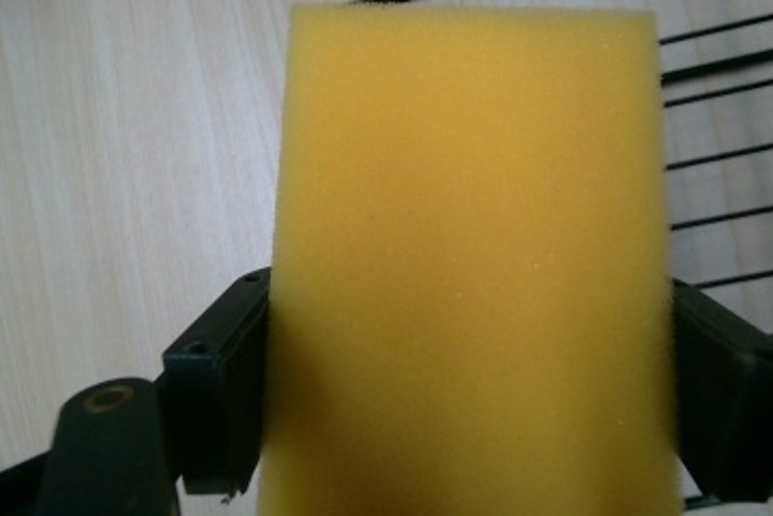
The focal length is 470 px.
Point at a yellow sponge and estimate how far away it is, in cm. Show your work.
Location: (471, 390)
Edge pixels: (273, 261), (664, 261)
Apparent span = 664 - 273 = 391 px
Real span: about 6.0 cm
Depth = focal length * real span / apparent span = 470 * 6.0 / 391 = 7.2 cm
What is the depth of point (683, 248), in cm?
16.4
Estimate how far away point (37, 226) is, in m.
0.191
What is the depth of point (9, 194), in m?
0.193
